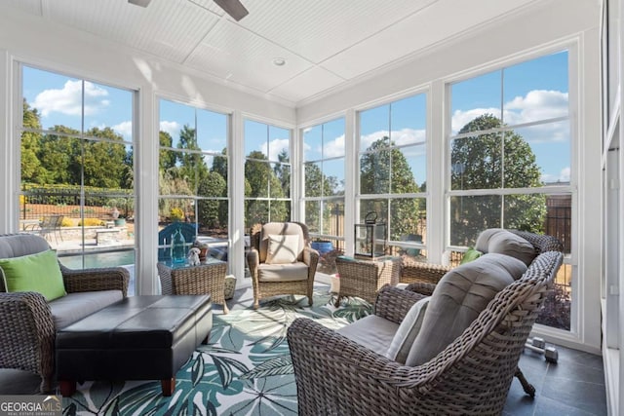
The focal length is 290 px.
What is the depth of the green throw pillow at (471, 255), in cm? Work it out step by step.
Endpoints: (460, 262), (482, 252)
True size ≈ 18.1 cm
Size in pixels = √((482 - 460)² + (262 - 252)²) = 24 px
Distance = focal length · true size / size in pixels = 290 · 18.1 / 24 = 218.7 cm
